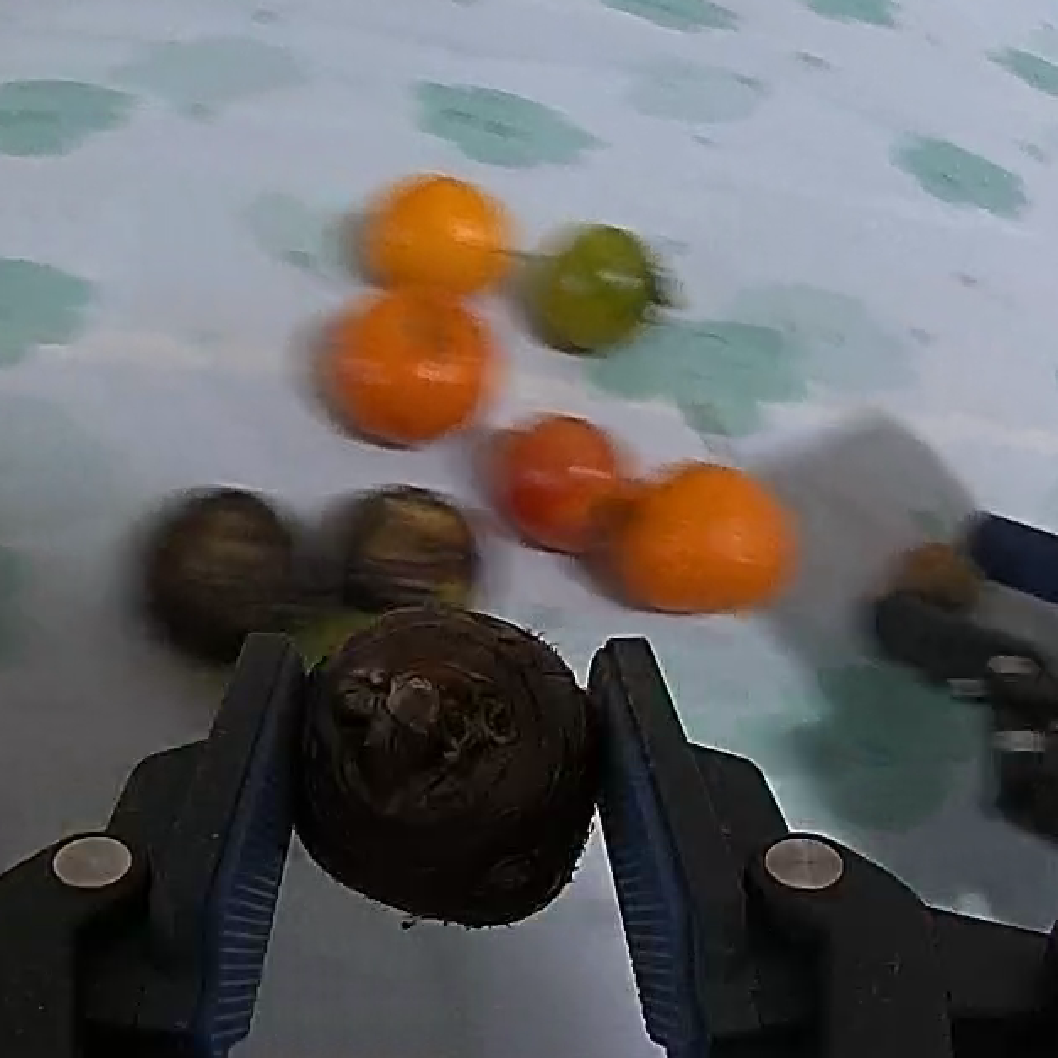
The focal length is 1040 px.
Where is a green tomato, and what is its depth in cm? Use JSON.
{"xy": [601, 284], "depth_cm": 28.0}
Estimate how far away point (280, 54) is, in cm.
37.2
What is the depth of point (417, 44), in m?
0.390
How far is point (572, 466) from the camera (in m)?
0.241
